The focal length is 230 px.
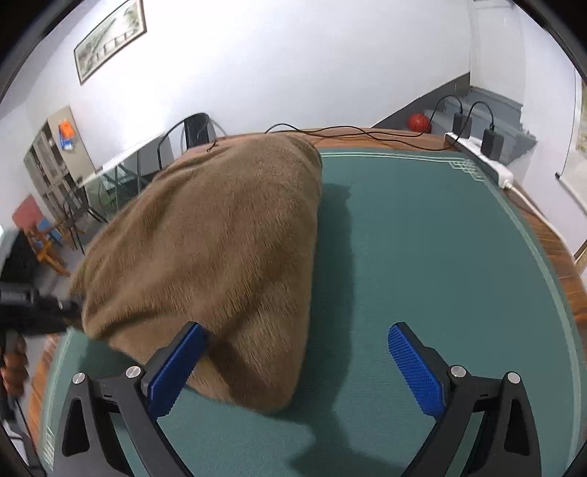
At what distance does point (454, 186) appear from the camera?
1.016 feet

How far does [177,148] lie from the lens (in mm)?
1871

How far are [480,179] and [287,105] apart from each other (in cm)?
172.3

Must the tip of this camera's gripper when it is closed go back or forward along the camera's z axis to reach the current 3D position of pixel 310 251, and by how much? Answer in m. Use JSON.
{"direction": "forward", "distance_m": 0.034}

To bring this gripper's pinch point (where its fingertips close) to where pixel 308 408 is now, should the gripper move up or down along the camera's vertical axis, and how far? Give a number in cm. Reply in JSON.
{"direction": "down", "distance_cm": 7.0}

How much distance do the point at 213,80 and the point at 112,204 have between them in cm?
207.0

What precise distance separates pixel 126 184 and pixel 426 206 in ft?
9.550

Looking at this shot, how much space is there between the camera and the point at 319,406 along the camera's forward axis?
13.5 centimetres

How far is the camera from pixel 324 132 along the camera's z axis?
549 mm

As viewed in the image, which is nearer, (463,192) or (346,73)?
(463,192)

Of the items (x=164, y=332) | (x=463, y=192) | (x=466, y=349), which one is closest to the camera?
(x=164, y=332)

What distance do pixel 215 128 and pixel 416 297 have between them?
7.116 ft

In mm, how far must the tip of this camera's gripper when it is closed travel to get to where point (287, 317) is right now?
7

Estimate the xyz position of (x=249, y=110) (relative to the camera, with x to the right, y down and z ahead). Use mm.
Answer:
(-408, -1273, 1610)

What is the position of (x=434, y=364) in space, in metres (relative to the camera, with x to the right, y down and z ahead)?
(0.053, 0.041, 0.068)

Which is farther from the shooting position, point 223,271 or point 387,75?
point 387,75

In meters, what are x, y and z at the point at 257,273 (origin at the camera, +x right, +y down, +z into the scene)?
(-0.023, 0.009, 0.129)

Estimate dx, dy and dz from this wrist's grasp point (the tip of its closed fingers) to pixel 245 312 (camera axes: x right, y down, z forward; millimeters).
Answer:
(-30, -7, -10)

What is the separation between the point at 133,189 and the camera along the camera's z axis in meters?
2.069

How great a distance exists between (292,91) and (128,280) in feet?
6.294

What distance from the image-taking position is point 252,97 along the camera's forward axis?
1.522 meters

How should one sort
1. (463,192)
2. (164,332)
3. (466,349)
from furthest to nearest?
1. (463,192)
2. (466,349)
3. (164,332)

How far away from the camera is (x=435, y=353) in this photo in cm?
7.5

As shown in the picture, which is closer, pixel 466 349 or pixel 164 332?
pixel 164 332

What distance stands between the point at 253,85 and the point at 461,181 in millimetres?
1830

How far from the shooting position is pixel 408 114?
146.2cm

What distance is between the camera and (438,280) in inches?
7.34
